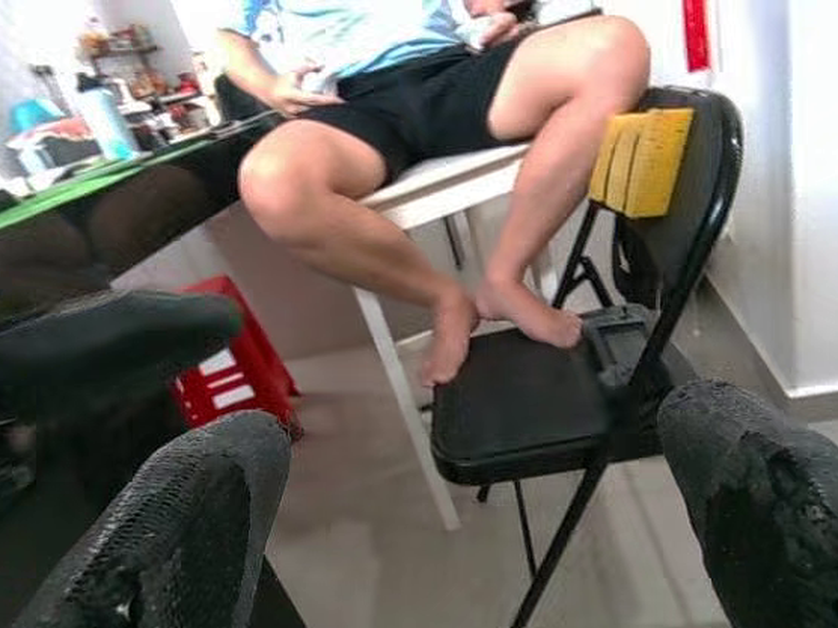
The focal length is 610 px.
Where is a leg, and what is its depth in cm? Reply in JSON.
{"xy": [303, 176], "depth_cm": 84.5}
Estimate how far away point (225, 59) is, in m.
1.128
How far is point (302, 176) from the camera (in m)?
0.843
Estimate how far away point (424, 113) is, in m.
1.034
